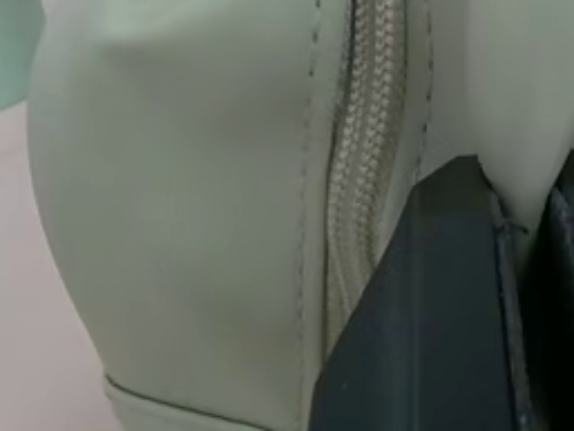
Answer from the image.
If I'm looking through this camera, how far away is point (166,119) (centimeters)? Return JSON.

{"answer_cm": 12.1}

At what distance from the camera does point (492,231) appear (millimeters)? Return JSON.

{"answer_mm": 75}

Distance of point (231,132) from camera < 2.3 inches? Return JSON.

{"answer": false}

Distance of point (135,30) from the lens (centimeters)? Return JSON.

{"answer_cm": 11.7}

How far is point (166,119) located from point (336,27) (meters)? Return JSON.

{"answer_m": 0.029}

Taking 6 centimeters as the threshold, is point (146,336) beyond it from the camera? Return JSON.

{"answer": true}

